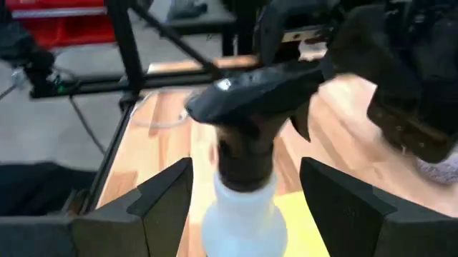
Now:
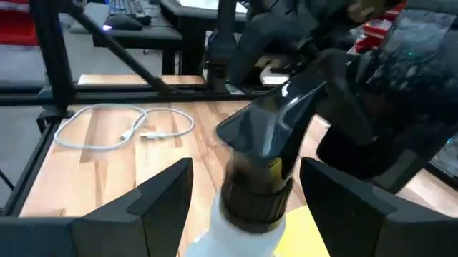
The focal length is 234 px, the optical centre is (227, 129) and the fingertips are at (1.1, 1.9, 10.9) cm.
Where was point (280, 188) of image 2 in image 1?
[265, 151]
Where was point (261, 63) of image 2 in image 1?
[288, 39]
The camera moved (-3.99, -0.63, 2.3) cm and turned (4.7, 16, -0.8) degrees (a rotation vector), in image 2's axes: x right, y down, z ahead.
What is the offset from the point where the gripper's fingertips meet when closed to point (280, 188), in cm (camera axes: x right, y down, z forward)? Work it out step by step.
In image 1: (265, 151)
Lens distortion: small
With the camera's turn undone = (265, 151) rotated by (-4.7, -16, 0.8) degrees = (199, 171)
Disparity in x = 199 - 280 = -81 px
Pixels from centre = 199 - 227 = -28 px
Depth = (focal length · move right - pixels from centre · move ahead) / disparity = (234 · (-3.99) - (-28) · 2.3) / (-81) = (-933.66 - (-64.4)) / (-81) = -869.26 / (-81) = 10.7 cm
Right of the camera = (x - centre x) · depth / focal length = (280 - 227) · 10.7 / 234 = 2.4 cm
Down from the camera = (y - centre y) · depth / focal length = (188 - 129) · 10.7 / 234 = 2.7 cm
Offset = (right, down, depth) - fingertips = (2.4, 2.7, 10.7) - (1.1, 1.9, 10.9) = (1.3, 0.8, -0.2) cm
Would closing now pinch that exact spot? yes
